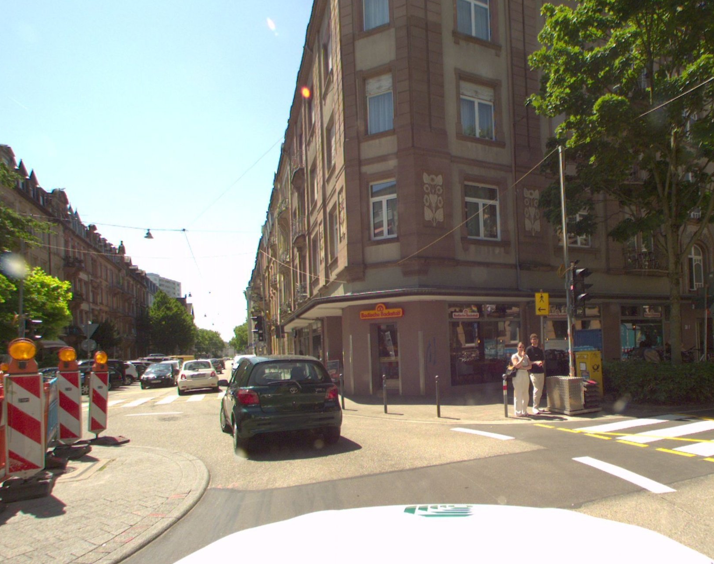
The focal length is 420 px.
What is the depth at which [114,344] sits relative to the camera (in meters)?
53.1

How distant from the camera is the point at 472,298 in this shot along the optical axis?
42.7ft

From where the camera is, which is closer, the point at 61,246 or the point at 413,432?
the point at 413,432

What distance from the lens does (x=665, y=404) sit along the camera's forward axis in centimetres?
858

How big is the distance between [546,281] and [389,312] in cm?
615

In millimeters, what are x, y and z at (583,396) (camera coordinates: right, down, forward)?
(5246, 2567, 8866)

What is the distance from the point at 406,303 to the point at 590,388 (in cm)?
628

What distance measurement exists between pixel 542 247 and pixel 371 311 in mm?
6787

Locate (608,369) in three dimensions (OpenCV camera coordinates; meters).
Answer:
(6.58, 2.20, 10.01)

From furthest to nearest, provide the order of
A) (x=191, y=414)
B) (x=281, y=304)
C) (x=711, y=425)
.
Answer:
1. (x=281, y=304)
2. (x=191, y=414)
3. (x=711, y=425)

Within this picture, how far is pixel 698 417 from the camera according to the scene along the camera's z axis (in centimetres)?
720

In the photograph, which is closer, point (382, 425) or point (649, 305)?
point (382, 425)

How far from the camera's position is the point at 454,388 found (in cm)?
1338

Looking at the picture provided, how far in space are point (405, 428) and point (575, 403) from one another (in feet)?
13.2

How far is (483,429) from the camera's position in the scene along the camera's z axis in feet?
24.3

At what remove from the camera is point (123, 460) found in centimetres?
651

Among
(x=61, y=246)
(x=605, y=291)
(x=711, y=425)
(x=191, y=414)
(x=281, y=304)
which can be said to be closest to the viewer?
(x=711, y=425)

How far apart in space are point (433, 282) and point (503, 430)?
7260mm

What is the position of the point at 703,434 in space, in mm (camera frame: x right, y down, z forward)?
(5480, 2338, 5654)

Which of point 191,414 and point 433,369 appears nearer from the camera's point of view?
point 191,414

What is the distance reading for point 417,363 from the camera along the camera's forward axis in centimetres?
1329

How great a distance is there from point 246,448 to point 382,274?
8762 mm

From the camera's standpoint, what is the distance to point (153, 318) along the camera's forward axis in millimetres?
80011
